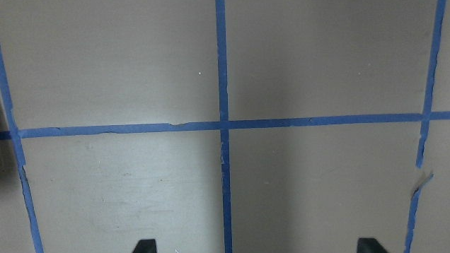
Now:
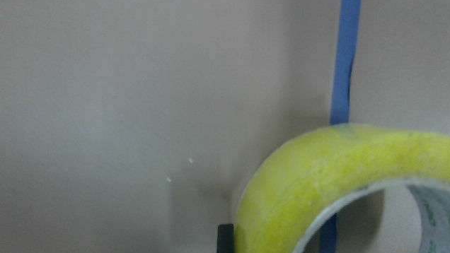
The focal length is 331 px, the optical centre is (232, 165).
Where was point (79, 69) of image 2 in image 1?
[313, 18]
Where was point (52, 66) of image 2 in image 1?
[301, 17]
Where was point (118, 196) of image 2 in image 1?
[324, 78]
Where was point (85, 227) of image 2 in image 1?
[308, 94]
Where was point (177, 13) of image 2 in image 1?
out of view
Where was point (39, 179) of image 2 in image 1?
[291, 71]
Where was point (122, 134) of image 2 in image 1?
[328, 48]
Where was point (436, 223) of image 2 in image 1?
out of view
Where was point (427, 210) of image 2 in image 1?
out of view
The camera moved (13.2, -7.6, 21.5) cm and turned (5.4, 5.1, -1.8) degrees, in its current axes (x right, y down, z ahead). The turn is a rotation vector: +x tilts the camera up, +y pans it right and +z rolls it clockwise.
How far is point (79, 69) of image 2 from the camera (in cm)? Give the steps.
Same point in image 1: (313, 18)
Lens distortion: small
Corrected for the turn = (313, 18) rotated by (-5.4, -5.1, 1.8) degrees = (284, 58)
Parallax in x = 284 - 79 = 205 px
Pixels from centre = 284 - 232 = 52 px
Depth = (focal length × move right - pixels from centre × move ahead) / parallax = (331 × 13.2 - 52 × 21.5) / 205 = (4369.2 - 1118) / 205 = 3251.2 / 205 = 15.9 cm
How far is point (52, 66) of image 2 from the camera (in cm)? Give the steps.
Same point in image 1: (301, 17)
Lens distortion: small
Corrected for the turn = (301, 17) rotated by (-5.4, -5.1, 1.8) degrees = (273, 57)
Parallax in x = 273 - 52 = 221 px
Pixels from centre = 273 - 232 = 41 px
Depth = (focal length × move right - pixels from centre × move ahead) / parallax = (331 × 13.2 - 41 × 21.5) / 221 = (4369.2 - 881.5) / 221 = 3487.7 / 221 = 15.8 cm
